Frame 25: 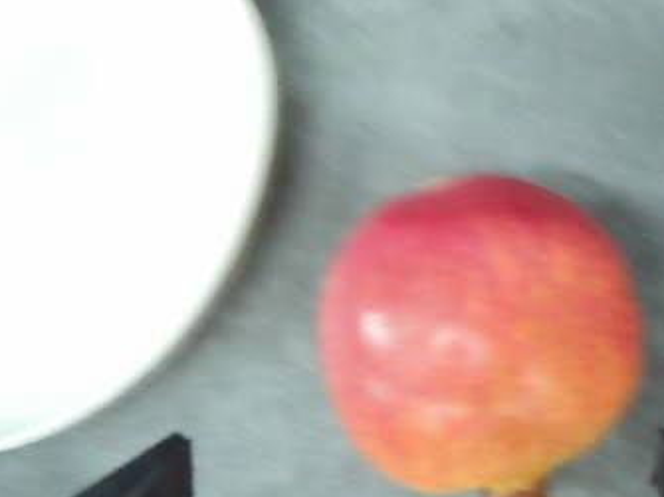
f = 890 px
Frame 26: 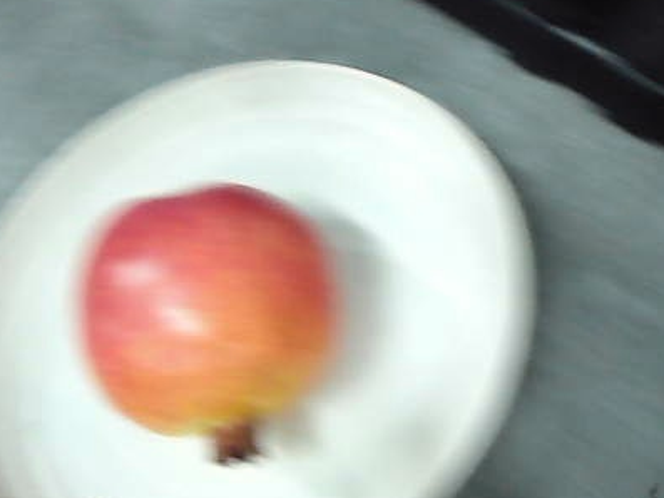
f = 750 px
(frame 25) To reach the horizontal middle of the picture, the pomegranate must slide left.
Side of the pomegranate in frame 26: left.
